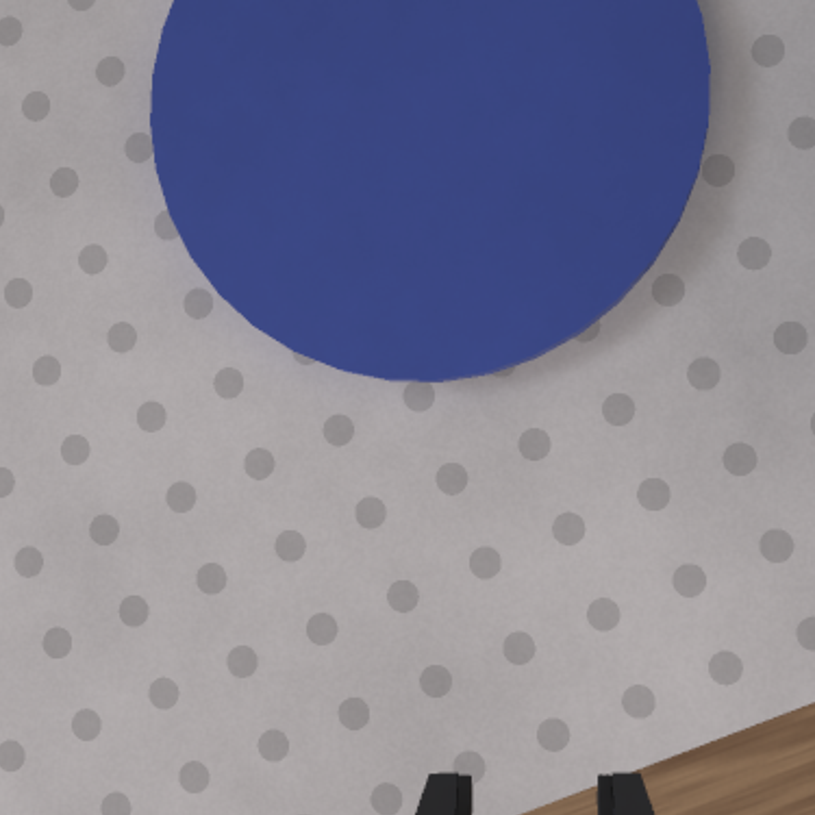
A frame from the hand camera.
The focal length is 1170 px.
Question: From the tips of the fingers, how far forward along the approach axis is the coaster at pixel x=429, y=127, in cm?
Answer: About 10 cm.

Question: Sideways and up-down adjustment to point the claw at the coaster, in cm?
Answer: Left 2 cm and up 4 cm.

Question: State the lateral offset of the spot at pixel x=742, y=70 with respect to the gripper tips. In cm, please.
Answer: Right 3 cm.

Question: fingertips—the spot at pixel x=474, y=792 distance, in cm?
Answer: About 7 cm.

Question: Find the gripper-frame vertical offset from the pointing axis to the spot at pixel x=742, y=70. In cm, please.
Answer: Up 5 cm.

